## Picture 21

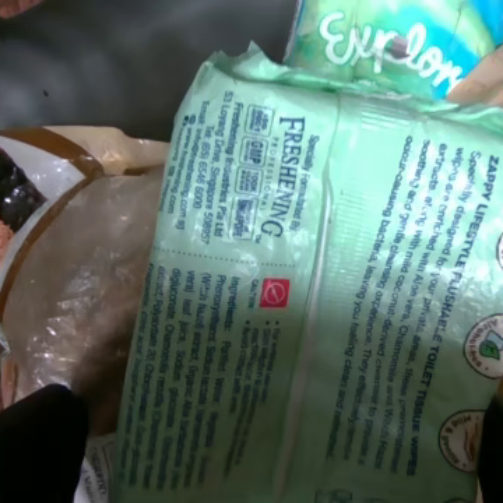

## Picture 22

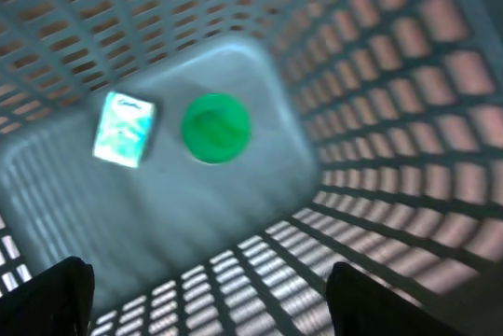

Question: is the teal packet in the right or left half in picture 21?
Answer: right

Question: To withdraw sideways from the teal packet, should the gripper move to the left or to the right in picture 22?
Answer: right

